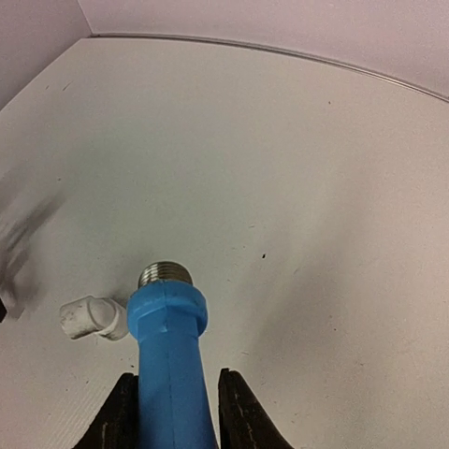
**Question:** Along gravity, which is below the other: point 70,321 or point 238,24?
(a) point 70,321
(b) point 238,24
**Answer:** b

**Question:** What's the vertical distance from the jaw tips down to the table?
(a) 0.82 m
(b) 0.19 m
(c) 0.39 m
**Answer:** b

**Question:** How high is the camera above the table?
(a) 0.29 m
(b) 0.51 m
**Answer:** a

